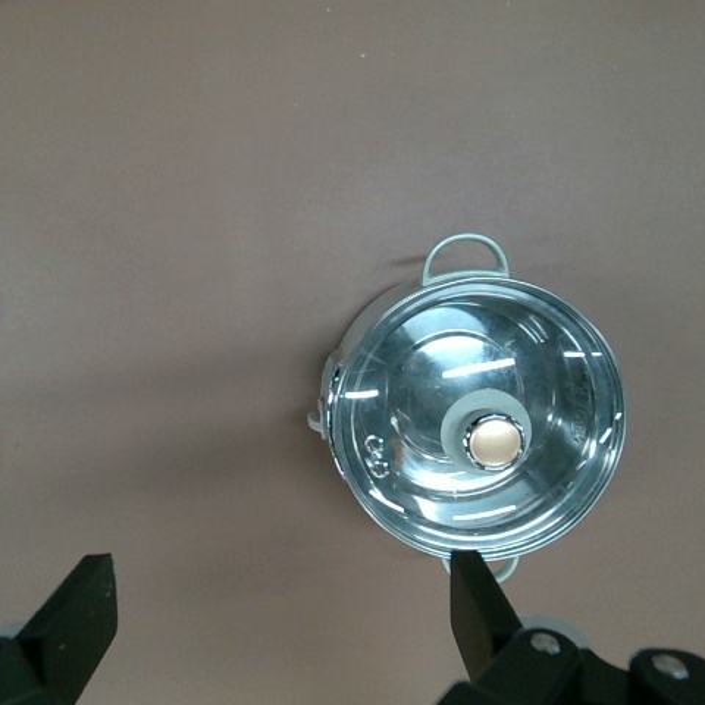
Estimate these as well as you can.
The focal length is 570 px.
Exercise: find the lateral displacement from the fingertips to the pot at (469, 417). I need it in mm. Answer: Something like 126 mm right.
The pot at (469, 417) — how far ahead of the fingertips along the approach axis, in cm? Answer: I'd say 26.5 cm.
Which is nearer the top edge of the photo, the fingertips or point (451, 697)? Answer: The fingertips are closer to the top edge than point (451, 697).
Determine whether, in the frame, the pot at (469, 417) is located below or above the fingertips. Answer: The pot at (469, 417) appears above the fingertips in the frame.
